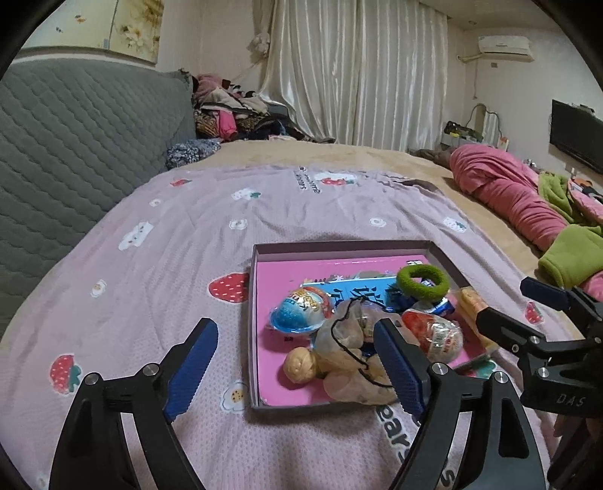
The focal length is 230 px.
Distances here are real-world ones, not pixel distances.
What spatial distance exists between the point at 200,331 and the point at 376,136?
9.279 ft

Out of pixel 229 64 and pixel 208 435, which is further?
pixel 229 64

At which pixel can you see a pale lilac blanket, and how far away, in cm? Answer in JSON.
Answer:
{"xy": [158, 271], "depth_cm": 30.4}

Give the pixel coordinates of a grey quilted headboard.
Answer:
(75, 143)

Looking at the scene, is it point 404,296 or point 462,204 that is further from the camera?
point 462,204

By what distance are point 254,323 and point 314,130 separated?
8.063 feet

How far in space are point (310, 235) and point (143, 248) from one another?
0.30 meters

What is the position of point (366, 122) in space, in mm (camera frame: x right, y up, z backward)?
(778, 1532, -2224)

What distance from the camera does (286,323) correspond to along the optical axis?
218 mm

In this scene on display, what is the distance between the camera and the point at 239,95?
5.526 ft

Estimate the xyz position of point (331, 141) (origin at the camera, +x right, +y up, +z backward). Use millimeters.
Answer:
(336, 1154, -2086)

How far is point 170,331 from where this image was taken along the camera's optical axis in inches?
8.98

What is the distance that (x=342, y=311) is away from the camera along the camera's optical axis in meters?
0.21

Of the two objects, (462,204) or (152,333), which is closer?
(152,333)

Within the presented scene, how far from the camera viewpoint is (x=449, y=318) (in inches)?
10.33

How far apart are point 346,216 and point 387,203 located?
140 mm

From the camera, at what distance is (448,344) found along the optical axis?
18.2 cm

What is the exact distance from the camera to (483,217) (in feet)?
1.89

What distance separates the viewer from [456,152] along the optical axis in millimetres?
771
